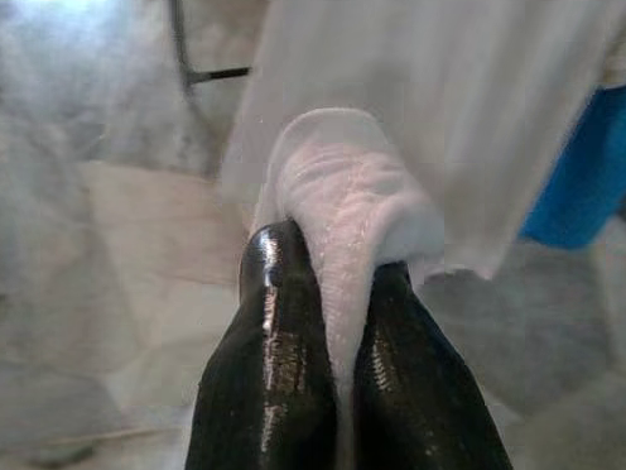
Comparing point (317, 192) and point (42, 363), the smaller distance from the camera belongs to point (317, 192).
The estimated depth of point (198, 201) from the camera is 87cm.
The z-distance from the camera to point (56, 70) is 100cm.
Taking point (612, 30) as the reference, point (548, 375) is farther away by 30cm.
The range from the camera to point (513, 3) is 54cm.
